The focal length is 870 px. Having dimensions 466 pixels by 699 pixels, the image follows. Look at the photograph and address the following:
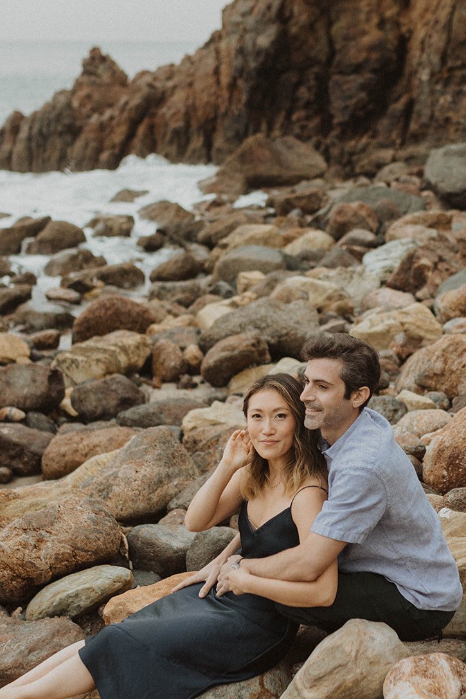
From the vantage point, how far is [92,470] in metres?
6.94

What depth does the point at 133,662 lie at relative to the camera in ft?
12.1

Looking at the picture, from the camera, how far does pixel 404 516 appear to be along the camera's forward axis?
3.47 m

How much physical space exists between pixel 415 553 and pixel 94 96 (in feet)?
92.0

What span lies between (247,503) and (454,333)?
17.0 feet

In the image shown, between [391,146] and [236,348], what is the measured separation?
1535 centimetres

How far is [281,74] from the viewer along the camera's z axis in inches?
955

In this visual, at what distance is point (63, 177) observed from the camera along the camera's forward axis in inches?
1080

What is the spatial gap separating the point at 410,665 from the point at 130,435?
4.75m

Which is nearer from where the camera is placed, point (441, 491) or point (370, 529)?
point (370, 529)

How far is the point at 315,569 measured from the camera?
338 centimetres

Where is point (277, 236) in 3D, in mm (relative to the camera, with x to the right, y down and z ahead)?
(785, -1989, 15322)

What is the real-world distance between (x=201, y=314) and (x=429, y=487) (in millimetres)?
6438

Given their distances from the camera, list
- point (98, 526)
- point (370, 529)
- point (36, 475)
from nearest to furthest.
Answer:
point (370, 529) → point (98, 526) → point (36, 475)

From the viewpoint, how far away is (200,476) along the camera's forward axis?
6348mm

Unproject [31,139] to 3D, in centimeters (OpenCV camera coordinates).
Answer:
(-678, -708, 2990)

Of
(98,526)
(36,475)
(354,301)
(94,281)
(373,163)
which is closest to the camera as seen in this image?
(98,526)

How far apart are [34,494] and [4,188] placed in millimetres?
21541

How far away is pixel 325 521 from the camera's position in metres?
3.36

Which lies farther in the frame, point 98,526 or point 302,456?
point 98,526

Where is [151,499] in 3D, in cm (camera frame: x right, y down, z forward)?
(-57, 105, 603)

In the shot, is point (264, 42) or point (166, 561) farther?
point (264, 42)

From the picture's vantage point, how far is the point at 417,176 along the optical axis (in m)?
19.8
